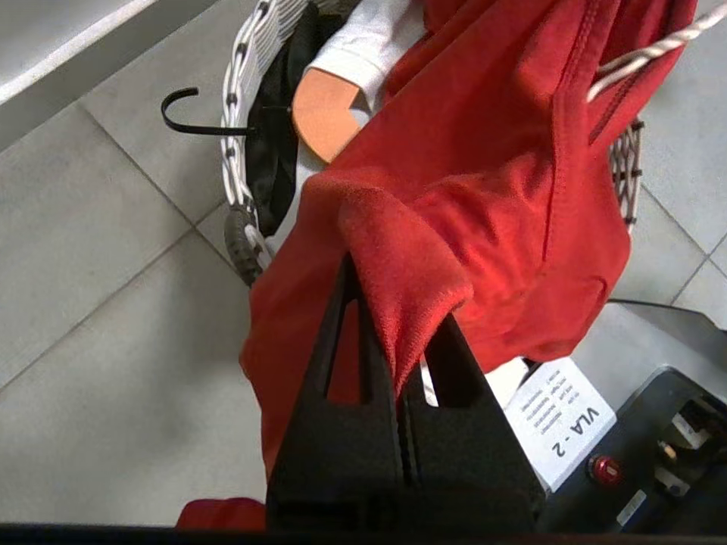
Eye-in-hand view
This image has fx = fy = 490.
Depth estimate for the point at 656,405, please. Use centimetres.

52 cm

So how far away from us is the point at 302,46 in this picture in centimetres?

45 cm

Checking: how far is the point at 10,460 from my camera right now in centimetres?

58 cm

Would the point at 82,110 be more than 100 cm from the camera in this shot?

no

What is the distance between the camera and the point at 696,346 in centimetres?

55 cm

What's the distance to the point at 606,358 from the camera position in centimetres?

51 cm

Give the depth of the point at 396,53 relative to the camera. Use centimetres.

41 cm

